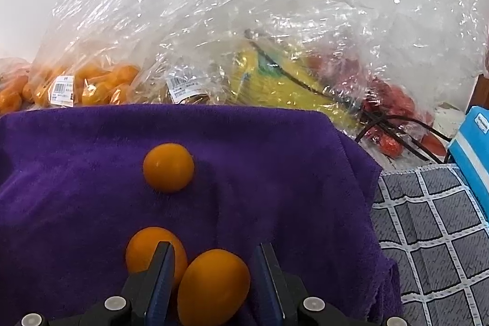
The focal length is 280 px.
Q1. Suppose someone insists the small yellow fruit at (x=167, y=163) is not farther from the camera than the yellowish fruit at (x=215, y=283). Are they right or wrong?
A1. wrong

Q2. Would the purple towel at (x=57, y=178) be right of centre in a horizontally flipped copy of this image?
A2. yes

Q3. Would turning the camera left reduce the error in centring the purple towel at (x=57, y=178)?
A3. yes

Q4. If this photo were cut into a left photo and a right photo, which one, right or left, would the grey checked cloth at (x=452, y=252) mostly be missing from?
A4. left

